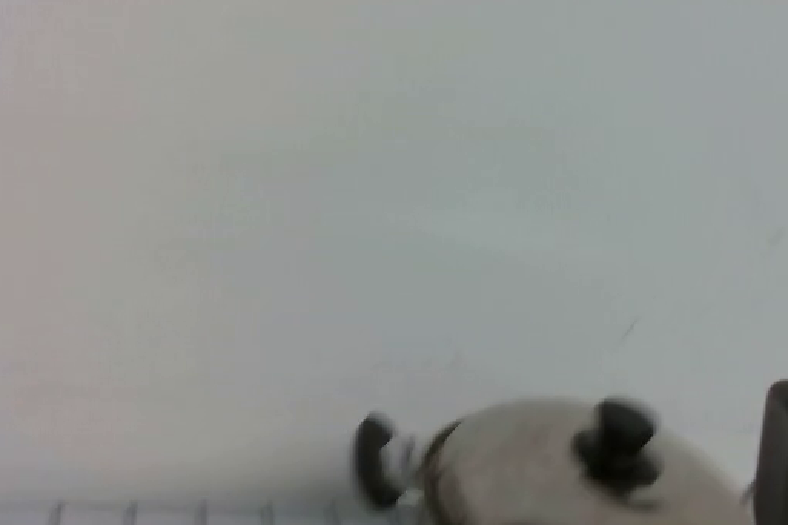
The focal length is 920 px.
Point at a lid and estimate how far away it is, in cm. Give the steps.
Location: (533, 484)
Edge pixels: (424, 485), (724, 481)
Span in pixels = sqrt((724 - 424)^2 + (485 - 481)^2) = 300 px
True span ≈ 18.4 cm
Depth = focal length * true span / span in pixels = 920 * 18.4 / 300 = 56.4 cm
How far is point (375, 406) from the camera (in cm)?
73.9
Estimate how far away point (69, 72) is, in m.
0.588
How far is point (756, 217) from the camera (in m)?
0.754
